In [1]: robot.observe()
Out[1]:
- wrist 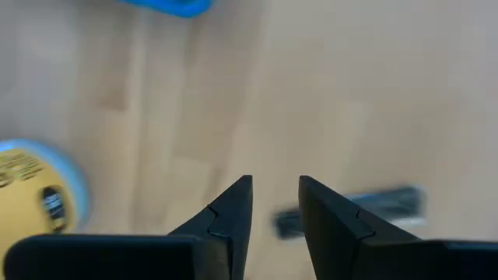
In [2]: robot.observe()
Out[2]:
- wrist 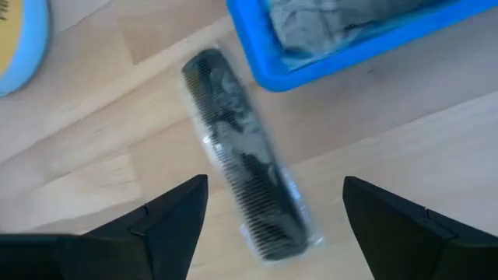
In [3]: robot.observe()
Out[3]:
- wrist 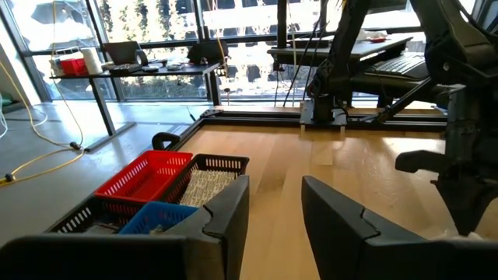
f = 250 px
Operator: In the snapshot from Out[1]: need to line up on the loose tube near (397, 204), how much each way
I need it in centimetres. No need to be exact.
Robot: right by 11, then down by 6
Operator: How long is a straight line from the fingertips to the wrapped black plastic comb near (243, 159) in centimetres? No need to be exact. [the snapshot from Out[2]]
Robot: 4
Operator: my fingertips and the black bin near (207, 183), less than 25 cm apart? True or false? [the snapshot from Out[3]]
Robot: False.
